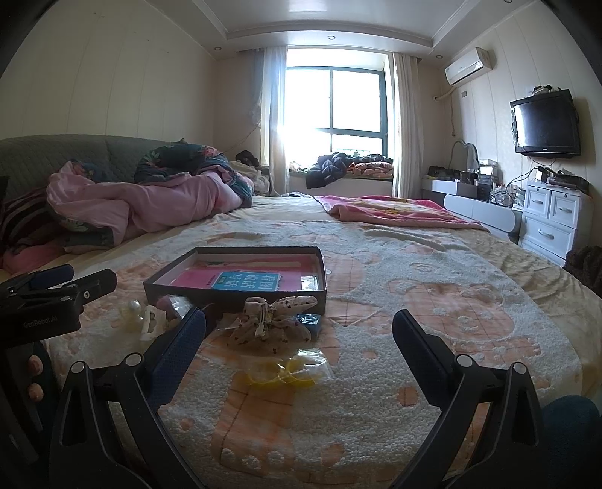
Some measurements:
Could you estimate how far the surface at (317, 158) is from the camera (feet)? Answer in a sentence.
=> The surface at (317, 158) is at a depth of 9.9 ft.
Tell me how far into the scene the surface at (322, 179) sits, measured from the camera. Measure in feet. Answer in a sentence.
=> The camera's distance to the surface at (322, 179) comes out to 9.5 ft.
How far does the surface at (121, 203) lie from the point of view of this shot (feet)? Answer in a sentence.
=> The range from the camera to the surface at (121, 203) is 2.3 ft.
